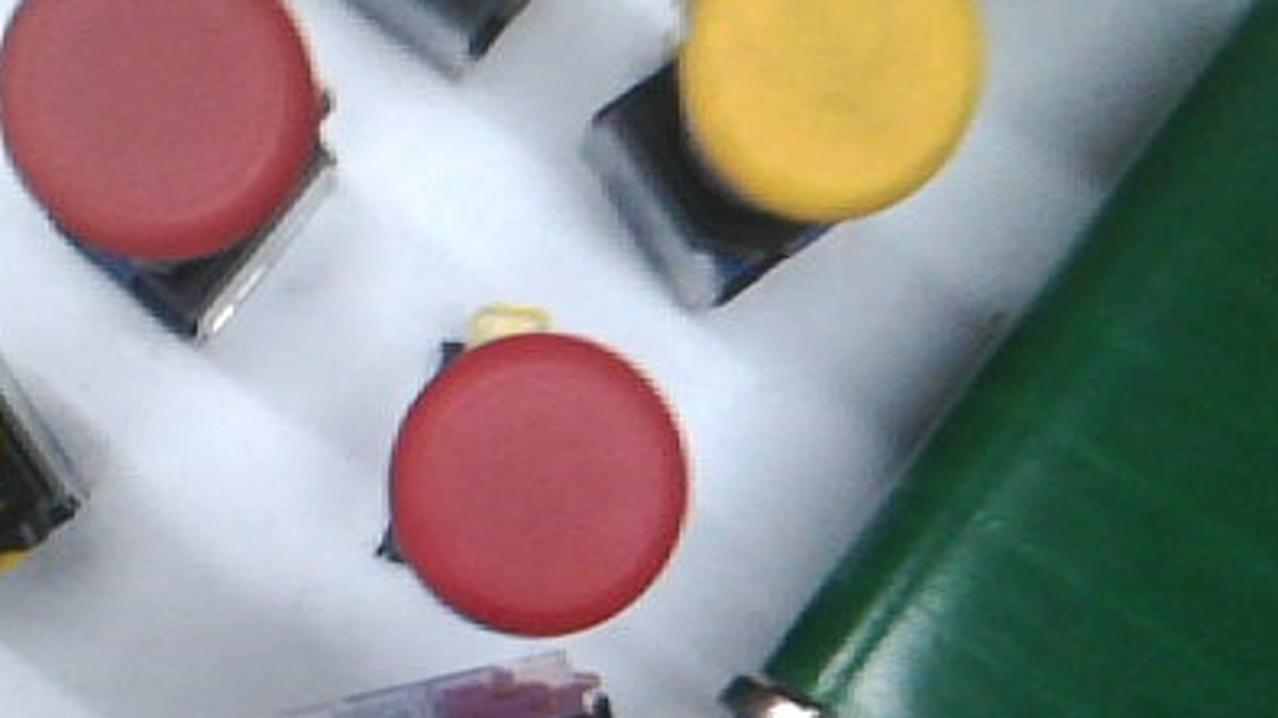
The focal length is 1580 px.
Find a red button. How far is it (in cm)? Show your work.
Location: (160, 95)
Edge pixels: (7, 147), (301, 49)
Apparent span = √((301 - 7)² + (147 - 49)²) = 310 px
True span ≈ 3.7 cm
Depth = focal length · true span / apparent span = 1580 · 3.7 / 310 = 18.9 cm
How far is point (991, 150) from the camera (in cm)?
27.8
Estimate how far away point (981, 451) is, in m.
0.211
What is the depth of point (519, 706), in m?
0.135
